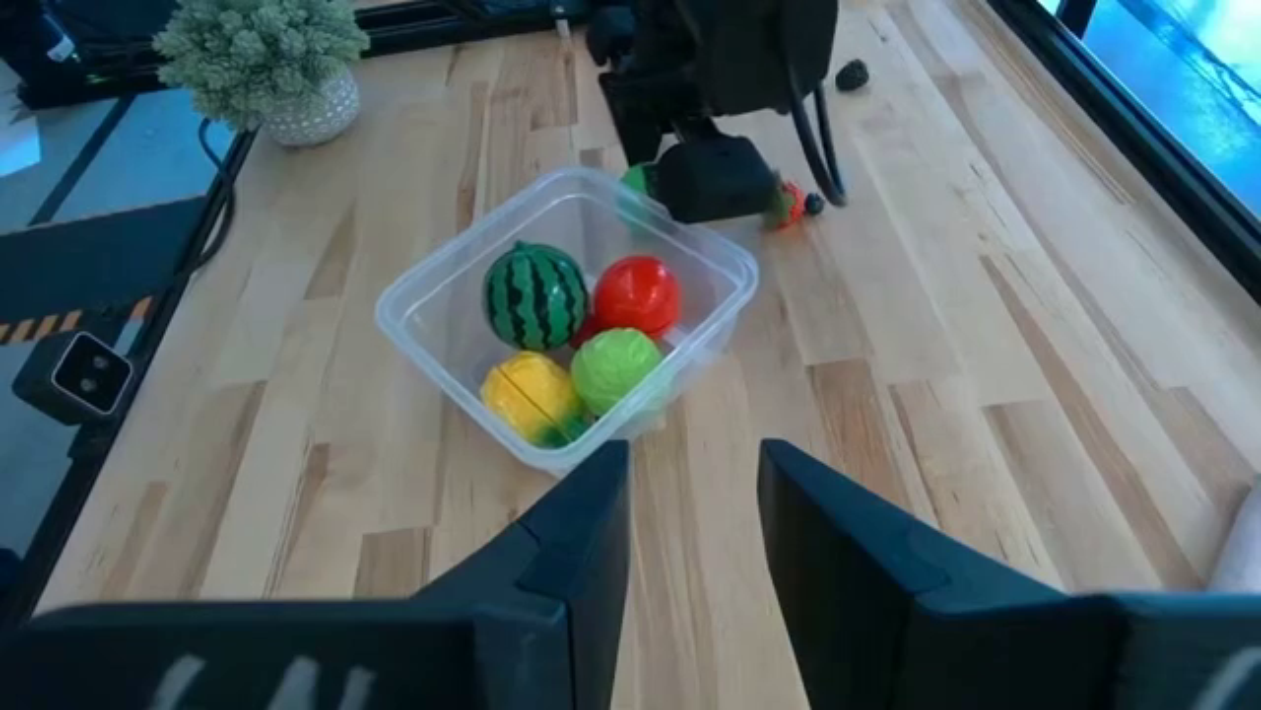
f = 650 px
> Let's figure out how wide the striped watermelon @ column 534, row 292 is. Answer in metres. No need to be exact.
I'd put it at 0.06 m.
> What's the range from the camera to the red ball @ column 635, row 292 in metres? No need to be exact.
About 0.39 m.
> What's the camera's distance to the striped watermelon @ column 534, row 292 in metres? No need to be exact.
Estimated at 0.37 m.
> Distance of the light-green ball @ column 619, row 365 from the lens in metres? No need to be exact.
Its depth is about 0.35 m.
